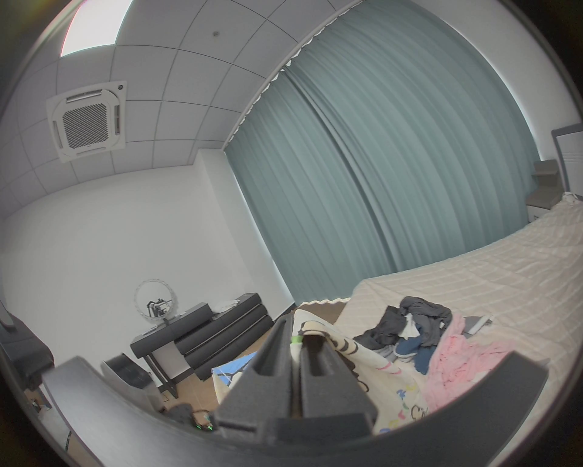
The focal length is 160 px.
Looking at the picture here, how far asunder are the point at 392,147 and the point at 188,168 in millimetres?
2928

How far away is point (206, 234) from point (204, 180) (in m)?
0.852

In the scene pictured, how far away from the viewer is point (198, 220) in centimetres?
217.0

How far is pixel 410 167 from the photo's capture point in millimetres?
992

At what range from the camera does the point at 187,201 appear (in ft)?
7.014

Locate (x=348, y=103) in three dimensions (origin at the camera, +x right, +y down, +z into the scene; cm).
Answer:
(51.0, -116.0, 111.6)

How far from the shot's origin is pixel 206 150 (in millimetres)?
2208

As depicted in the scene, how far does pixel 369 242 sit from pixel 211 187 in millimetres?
2176

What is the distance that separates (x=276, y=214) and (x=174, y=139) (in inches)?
71.85

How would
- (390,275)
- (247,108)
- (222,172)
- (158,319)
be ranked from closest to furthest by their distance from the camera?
1. (390,275)
2. (158,319)
3. (247,108)
4. (222,172)

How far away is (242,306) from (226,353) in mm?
604

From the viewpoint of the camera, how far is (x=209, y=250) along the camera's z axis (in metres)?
2.146

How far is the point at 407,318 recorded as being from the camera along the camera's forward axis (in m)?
0.442

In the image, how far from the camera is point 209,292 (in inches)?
76.07

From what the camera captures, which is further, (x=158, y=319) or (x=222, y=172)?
(x=222, y=172)

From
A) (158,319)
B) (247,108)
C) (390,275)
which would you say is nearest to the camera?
(390,275)

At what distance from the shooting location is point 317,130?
1382 mm

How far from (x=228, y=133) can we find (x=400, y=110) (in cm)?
234.7

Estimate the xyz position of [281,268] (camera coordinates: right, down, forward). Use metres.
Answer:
(-0.144, 0.512, 2.300)

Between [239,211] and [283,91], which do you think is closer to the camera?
[283,91]

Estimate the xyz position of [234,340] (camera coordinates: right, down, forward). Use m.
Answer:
(-0.690, 1.293, 1.610)

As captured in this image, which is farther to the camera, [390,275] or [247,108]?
[247,108]

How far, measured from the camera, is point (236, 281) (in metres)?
2.264
